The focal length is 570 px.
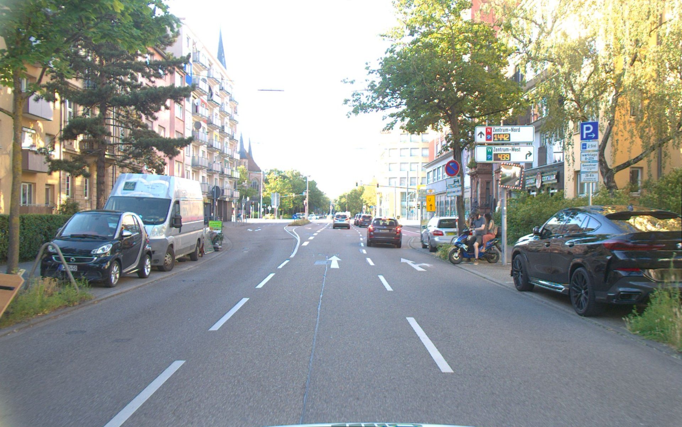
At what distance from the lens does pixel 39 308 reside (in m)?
8.74

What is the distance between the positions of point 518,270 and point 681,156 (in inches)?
560

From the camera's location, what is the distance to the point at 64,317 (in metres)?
8.89

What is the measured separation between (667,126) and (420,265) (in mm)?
9964

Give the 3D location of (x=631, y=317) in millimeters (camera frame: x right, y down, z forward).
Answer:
(3993, 1430, 8044)

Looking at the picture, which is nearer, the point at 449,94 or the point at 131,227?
the point at 131,227

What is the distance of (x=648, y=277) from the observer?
8179 millimetres

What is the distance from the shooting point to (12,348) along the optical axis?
6.80m

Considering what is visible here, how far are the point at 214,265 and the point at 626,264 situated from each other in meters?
12.7

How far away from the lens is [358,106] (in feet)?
69.0

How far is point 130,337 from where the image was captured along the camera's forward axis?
7.32 metres

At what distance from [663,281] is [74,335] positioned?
7.86m

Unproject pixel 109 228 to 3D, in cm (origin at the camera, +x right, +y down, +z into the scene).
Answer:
(-570, 42, 1382)

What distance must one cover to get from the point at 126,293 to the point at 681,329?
9.61m

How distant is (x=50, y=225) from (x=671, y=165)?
908 inches

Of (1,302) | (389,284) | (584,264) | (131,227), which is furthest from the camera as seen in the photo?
(131,227)

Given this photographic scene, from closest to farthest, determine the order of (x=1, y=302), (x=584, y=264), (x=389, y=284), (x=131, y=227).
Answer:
1. (x=1, y=302)
2. (x=584, y=264)
3. (x=389, y=284)
4. (x=131, y=227)

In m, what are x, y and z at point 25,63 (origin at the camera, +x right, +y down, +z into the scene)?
(-4.70, -2.04, 8.40)

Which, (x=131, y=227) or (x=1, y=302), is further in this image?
(x=131, y=227)

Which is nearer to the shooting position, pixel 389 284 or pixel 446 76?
pixel 389 284

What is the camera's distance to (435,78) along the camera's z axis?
19646 mm

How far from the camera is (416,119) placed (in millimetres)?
23154

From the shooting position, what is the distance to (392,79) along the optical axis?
2069 centimetres
